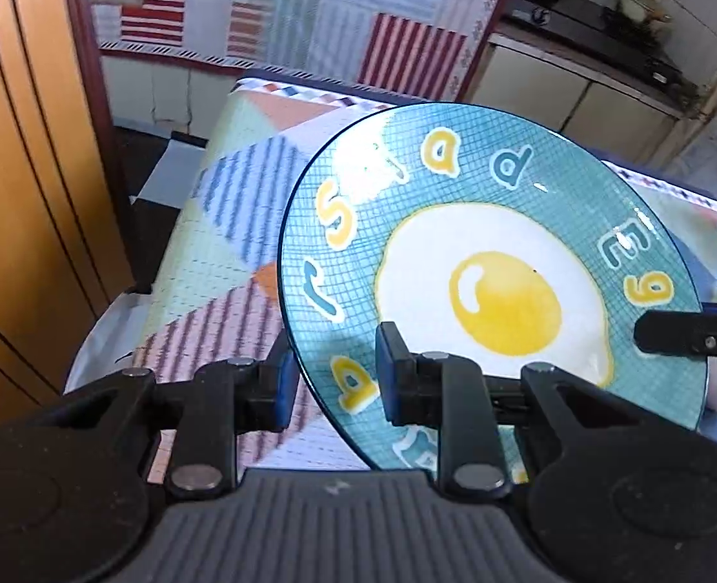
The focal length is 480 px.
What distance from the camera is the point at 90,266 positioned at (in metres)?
0.535

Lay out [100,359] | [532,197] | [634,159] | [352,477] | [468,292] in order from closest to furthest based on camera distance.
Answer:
[352,477] < [468,292] < [532,197] < [100,359] < [634,159]

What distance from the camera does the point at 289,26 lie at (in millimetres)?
1134

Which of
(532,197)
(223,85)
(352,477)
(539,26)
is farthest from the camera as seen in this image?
(223,85)

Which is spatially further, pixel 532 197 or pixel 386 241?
pixel 532 197

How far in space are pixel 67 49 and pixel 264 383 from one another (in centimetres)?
44.6

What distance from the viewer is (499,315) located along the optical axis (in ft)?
0.639

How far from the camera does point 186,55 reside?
3.940 ft

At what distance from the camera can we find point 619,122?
4.334 ft

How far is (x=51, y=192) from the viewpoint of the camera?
42.2 cm

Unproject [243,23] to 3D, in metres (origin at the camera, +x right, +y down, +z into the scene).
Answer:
(-0.307, -0.712, 1.123)

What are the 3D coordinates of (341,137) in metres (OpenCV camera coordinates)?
(-0.007, -0.063, 0.191)

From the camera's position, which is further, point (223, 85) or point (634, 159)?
point (634, 159)

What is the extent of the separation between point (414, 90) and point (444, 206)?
1.211 meters

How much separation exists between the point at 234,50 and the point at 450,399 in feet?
4.429

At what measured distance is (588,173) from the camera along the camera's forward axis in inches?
8.71

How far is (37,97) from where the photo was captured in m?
0.358

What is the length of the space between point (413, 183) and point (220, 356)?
20.0 centimetres

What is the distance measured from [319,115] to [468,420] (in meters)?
0.487

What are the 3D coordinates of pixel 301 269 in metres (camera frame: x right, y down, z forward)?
(-0.020, -0.008, 0.165)

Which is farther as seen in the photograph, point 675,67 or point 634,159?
point 634,159

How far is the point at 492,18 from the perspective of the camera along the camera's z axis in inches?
42.81

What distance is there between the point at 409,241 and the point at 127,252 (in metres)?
0.524
